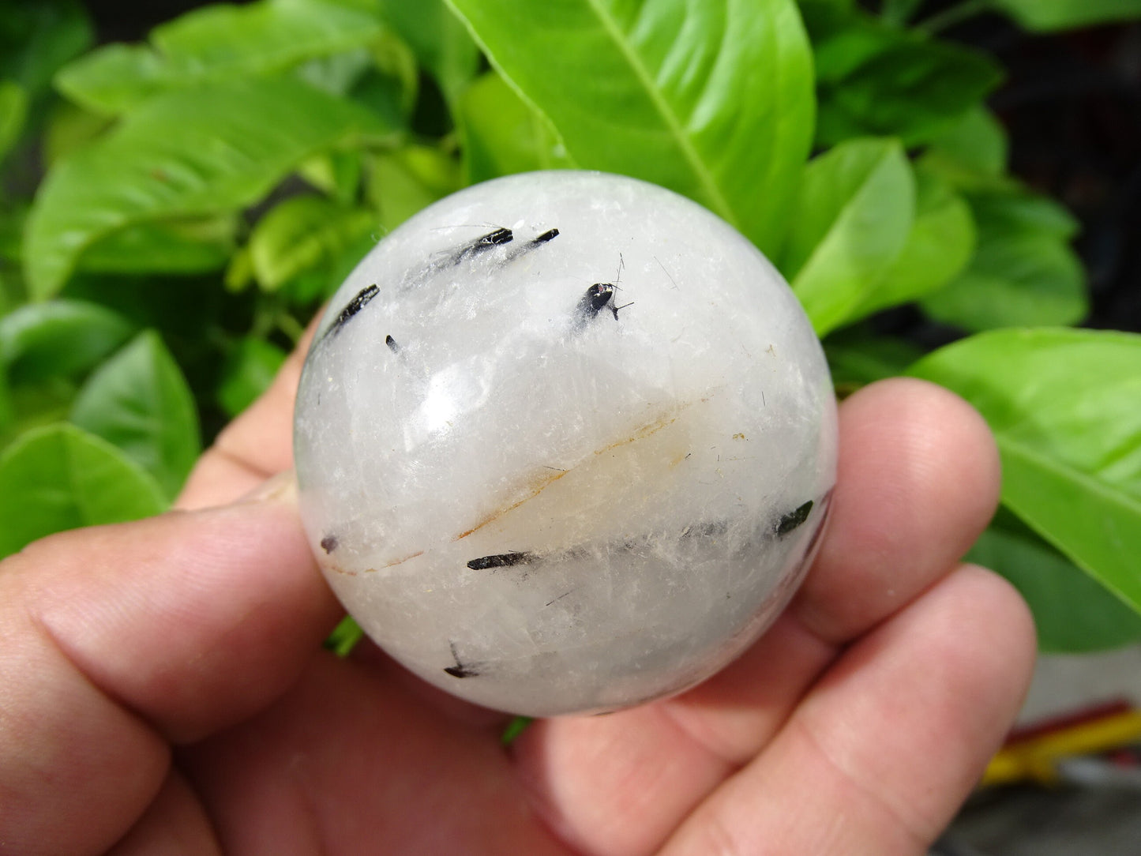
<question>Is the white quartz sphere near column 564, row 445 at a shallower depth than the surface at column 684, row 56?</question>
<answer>yes</answer>
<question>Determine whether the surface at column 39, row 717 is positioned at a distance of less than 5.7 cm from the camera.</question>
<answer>no</answer>
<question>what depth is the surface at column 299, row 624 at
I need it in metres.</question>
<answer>about 0.152 m</answer>
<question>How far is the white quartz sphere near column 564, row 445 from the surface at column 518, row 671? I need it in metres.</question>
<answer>about 0.027 m</answer>
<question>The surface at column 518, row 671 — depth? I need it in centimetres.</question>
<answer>about 12.7 cm</answer>
